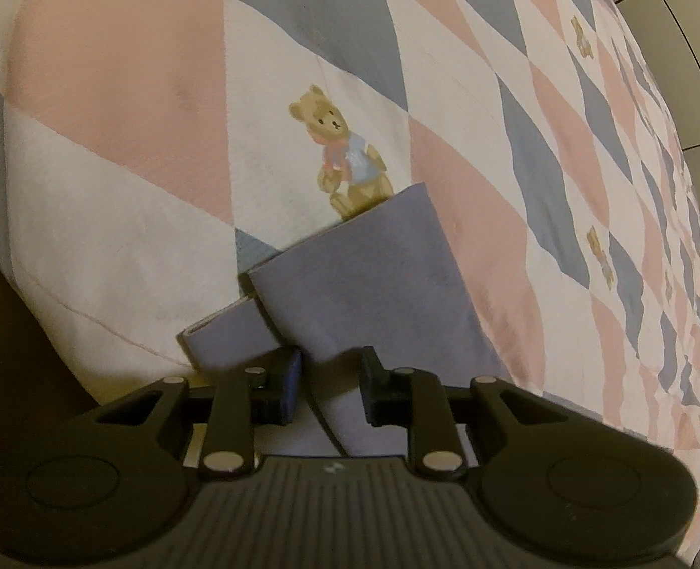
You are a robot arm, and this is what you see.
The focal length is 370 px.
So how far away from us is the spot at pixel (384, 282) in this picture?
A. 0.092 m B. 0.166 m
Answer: B
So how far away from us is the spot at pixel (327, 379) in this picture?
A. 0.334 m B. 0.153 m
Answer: B
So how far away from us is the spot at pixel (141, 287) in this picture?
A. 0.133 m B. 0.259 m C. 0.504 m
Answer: A
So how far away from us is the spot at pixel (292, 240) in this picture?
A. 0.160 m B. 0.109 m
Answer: A
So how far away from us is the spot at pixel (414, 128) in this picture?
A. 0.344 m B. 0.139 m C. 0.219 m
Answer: C
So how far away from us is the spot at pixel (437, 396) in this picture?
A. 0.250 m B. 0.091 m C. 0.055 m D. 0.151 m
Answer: B
